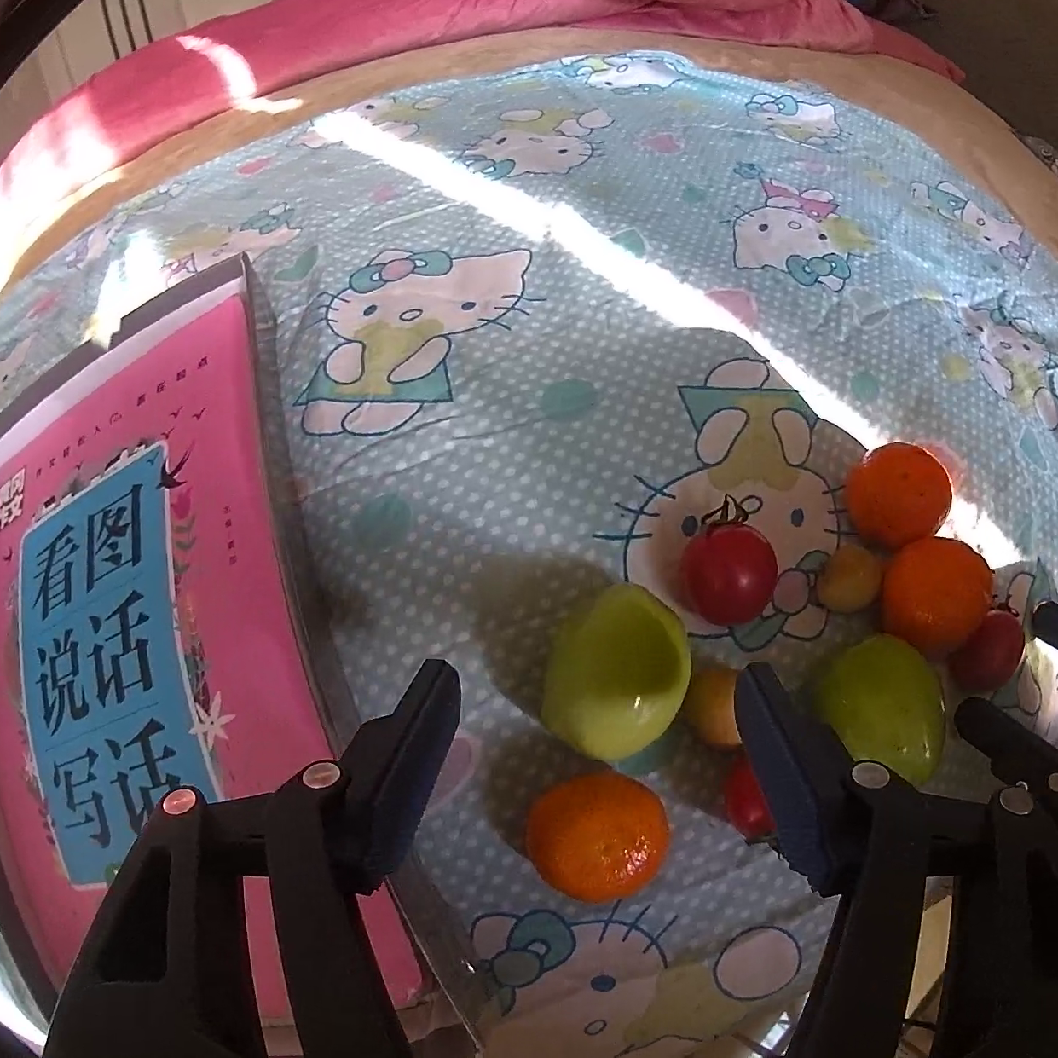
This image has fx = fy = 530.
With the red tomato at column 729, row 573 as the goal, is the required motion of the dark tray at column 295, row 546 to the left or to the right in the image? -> Right
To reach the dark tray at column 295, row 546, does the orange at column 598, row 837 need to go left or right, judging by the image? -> Left
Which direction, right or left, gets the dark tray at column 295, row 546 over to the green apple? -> Right
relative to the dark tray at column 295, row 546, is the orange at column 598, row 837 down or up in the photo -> Down
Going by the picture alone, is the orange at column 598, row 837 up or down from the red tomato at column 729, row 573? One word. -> Down
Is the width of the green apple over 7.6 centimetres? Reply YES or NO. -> NO
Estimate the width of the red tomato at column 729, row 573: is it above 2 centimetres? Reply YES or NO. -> YES
